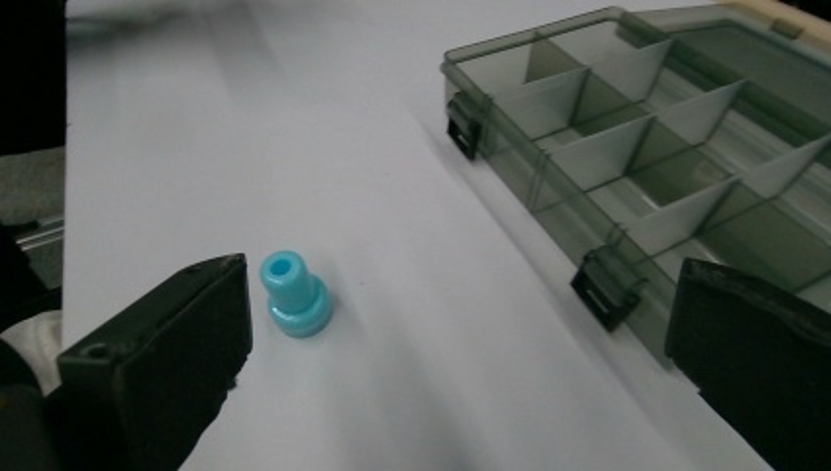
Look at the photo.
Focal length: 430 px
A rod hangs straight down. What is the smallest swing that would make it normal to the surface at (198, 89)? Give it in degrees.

0

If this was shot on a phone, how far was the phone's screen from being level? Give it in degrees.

37

